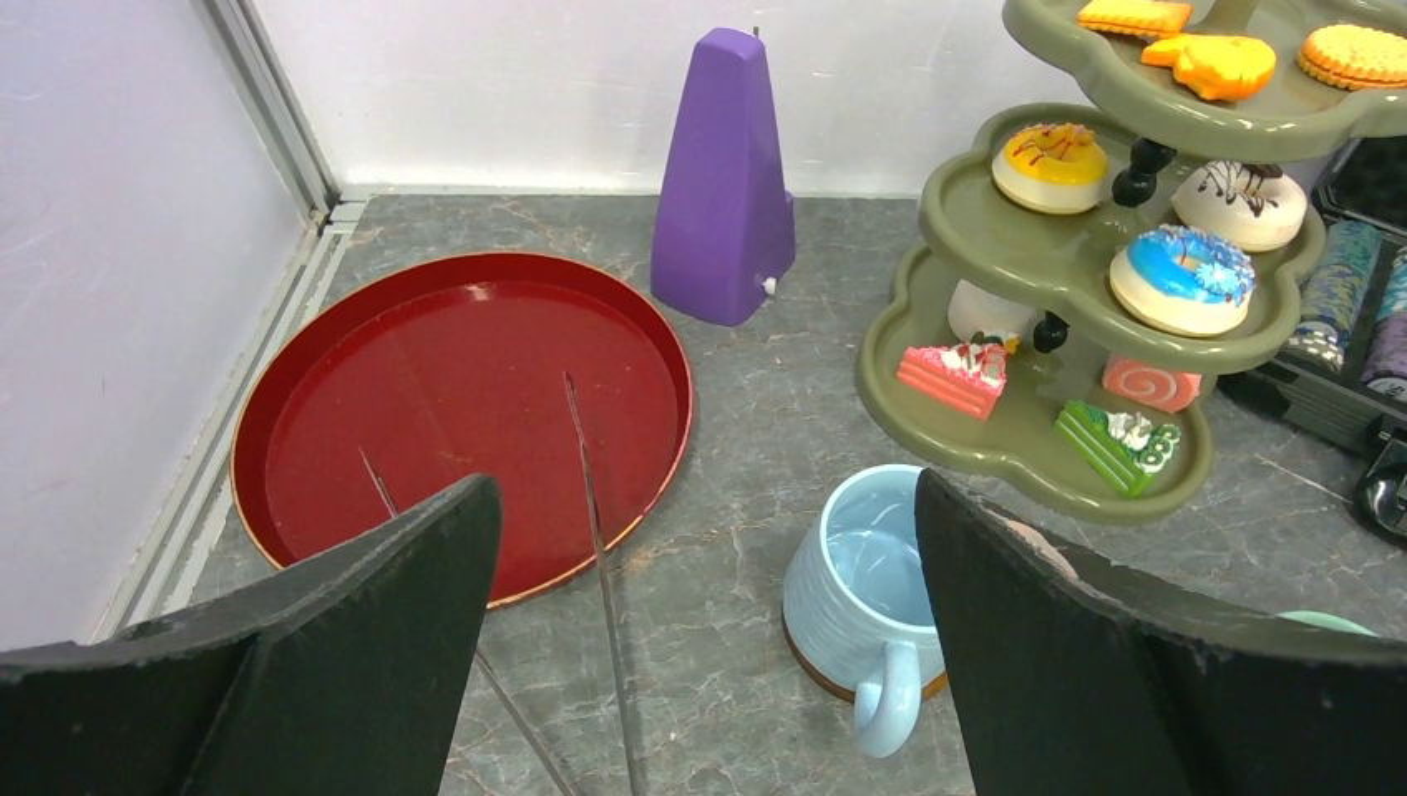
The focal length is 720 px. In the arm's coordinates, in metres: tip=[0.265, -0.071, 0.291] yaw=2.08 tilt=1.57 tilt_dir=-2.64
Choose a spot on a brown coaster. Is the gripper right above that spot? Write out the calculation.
Brown coaster: pixel (837, 692)
Going straight down, the gripper lands at: (695, 784)
Gap right in the picture ≈ 0.077 m
Gap up in the picture ≈ 0.043 m
Picture right, in the arm's axes = (cos(yaw), sin(yaw)) = (cos(2.08), sin(2.08)) = (-0.487, 0.873)
Picture up, in the arm's axes = (-sin(yaw), cos(yaw)) = (-0.873, -0.487)
Move = gap right × picture right + gap up × picture up = 0.077 × (-0.487, 0.873) + 0.043 × (-0.873, -0.487) = (-0.075, 0.046) m
New position = tip + move = (0.265, -0.071) + (-0.075, 0.046) = (0.190, -0.025) m
Distance to move = √((-0.075)² + 0.046²) = 0.088 m
Lined up (within 0.02 m)? 0.088 ≥ 0.02, so no
